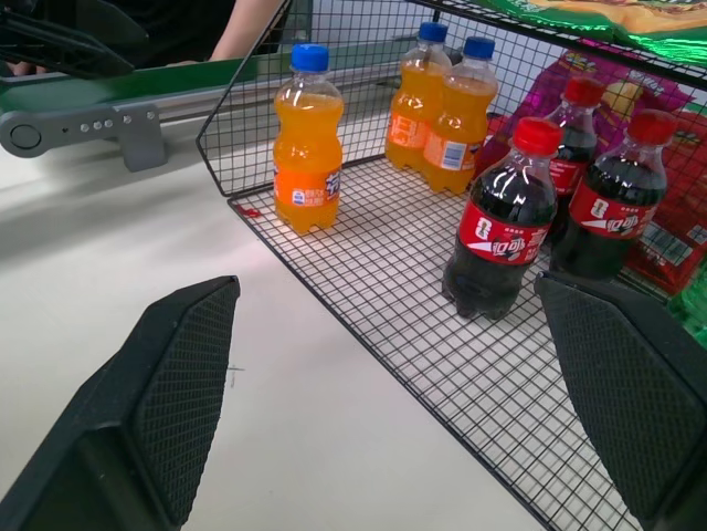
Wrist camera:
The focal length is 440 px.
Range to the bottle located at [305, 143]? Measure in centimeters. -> 36.1
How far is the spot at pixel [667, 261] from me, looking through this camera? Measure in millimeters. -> 405
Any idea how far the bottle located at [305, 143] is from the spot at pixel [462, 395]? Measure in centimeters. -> 23.0
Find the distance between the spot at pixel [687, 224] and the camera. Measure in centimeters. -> 39.5
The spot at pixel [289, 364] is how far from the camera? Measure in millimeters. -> 301
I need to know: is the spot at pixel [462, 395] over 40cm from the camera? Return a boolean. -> false
